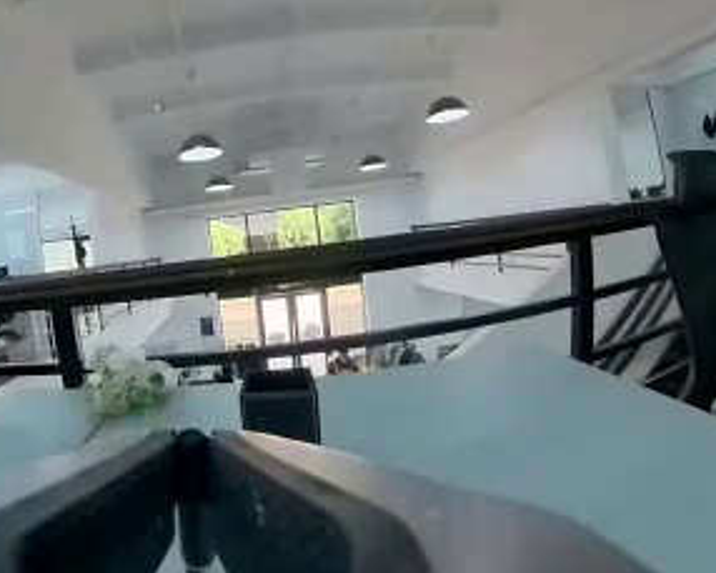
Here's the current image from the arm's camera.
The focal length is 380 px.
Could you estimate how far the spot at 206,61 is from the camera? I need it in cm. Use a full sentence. The z-distance from the camera to the spot at 206,61 is 417.0 cm.
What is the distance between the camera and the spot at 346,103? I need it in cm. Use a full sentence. Looking through the camera, the spot at 346,103 is about 622.1 cm away.
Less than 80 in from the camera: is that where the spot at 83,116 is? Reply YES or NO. NO
